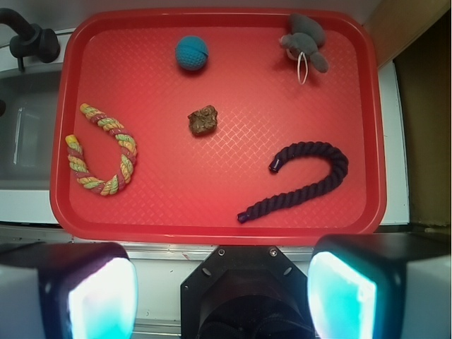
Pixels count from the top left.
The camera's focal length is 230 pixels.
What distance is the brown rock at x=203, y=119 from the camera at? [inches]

11.3 inches

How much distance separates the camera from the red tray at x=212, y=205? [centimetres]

29.5 centimetres

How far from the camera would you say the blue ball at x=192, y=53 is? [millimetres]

280 millimetres

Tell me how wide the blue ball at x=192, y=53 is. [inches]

1.6 inches

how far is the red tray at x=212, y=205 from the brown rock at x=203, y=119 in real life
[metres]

0.108 metres

